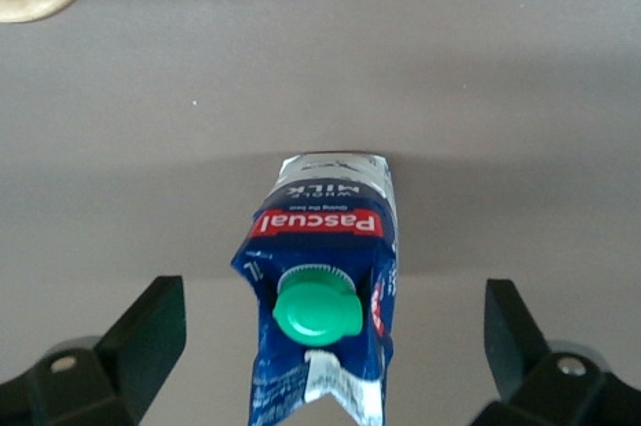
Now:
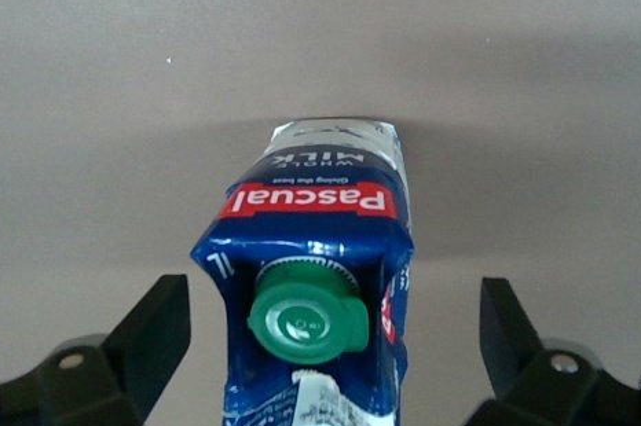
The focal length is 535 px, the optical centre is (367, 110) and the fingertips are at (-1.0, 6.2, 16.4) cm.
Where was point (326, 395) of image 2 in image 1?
[330, 368]
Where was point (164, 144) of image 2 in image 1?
[189, 173]
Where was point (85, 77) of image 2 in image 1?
[123, 117]
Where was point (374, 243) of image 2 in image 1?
[366, 255]
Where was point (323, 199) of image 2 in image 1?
[328, 222]
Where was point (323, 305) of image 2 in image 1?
[327, 301]
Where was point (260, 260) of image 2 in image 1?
[282, 267]
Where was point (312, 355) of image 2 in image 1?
[320, 338]
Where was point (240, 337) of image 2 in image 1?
[267, 324]
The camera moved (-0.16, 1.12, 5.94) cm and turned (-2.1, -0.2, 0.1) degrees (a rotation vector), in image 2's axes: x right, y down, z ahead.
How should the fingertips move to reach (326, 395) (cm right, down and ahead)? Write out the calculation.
Same point in image 1: (330, 368)
Lens distortion: small
Corrected for the turn = (330, 368) rotated by (2.1, 0.2, -0.1) degrees = (333, 344)
Shift in y = 344 - 395 = -51 px
Pixels from centre = 344 - 110 = 234 px
Depth = (focal length * move down - pixels from centre * move ahead) / shift = (535 * 1.12 - 234 * 5.94) / (-51) = (599.2 - 1389.96) / (-51) = -790.76 / (-51) = 15.5 cm
Right of the camera = (x - centre x) * depth / focal length = (326 - 367) * 15.5 / 535 = -1.2 cm
Down from the camera = (y - centre y) * depth / focal length = (395 - 110) * 15.5 / 535 = 8.3 cm
Offset = (right, down, depth) - fingertips = (-1.2, 8.3, 15.5) - (-1.0, 6.2, 16.4) = (-0.2, 2.1, -0.9) cm
Between the fingers? no
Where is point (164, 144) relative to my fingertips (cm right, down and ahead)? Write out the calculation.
Same point in image 1: (189, 173)
Lens distortion: small
Corrected for the turn = (189, 173) rotated by (2.1, 0.2, -0.1) degrees = (192, 153)
Shift in x = 192 - 164 = 28 px
Pixels from centre = 192 - 367 = -175 px
Depth = (focal length * move right - pixels from centre * move ahead) / shift = (535 * (-0.16) - (-175) * 5.94) / 28 = (-85.6 - (-1039.5)) / 28 = 953.9 / 28 = 34.1 cm
Right of the camera = (x - centre x) * depth / focal length = (164 - 367) * 34.1 / 535 = -12.9 cm
Down from the camera = (y - centre y) * depth / focal length = (144 - 110) * 34.1 / 535 = 2.2 cm
Offset = (right, down, depth) - fingertips = (-12.9, 2.2, 34.1) - (-1.0, 6.2, 16.4) = (-11.9, -4.0, 17.7) cm
Between the fingers? no
